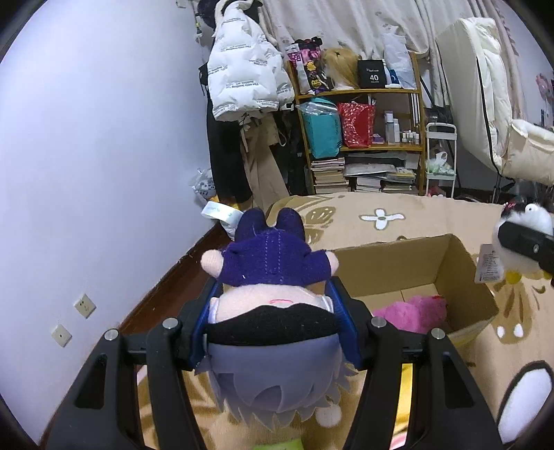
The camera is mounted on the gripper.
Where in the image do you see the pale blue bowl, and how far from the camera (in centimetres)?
The camera can't see the pale blue bowl from here.
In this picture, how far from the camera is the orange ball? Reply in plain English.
This image doesn't seem to have an orange ball in it.
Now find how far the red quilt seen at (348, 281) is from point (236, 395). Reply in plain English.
There isn't a red quilt in this view.
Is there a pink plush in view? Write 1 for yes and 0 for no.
1
